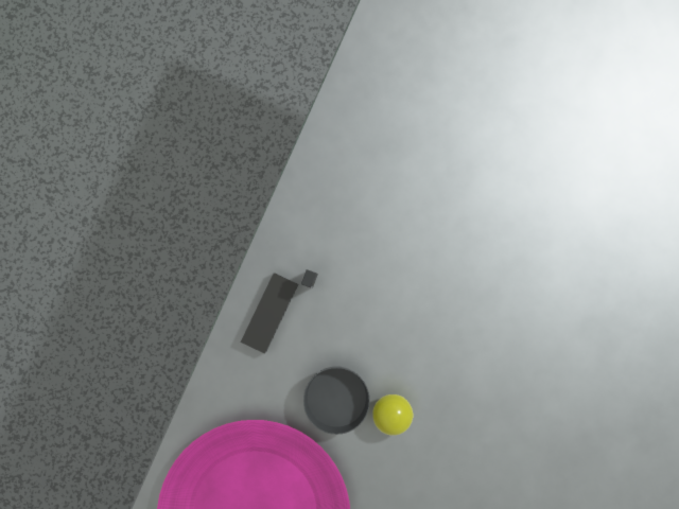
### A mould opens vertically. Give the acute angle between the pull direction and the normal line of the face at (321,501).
22 deg

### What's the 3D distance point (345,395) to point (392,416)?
62 mm

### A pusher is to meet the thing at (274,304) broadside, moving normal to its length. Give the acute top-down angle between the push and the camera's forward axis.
65 deg

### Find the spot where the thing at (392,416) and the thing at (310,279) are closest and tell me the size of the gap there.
139 mm

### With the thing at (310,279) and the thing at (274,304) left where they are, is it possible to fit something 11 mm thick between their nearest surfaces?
No

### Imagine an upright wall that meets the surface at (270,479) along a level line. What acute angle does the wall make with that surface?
90 deg

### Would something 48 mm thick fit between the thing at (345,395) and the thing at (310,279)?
Yes

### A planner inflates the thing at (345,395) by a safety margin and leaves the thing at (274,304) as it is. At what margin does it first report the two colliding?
56 mm

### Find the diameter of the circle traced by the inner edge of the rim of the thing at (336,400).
68 mm

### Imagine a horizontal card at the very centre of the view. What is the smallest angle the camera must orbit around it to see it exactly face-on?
3 deg

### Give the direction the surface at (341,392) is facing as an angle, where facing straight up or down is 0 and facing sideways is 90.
0 deg

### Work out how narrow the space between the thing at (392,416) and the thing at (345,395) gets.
6 mm

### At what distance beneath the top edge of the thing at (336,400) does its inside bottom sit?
22 mm

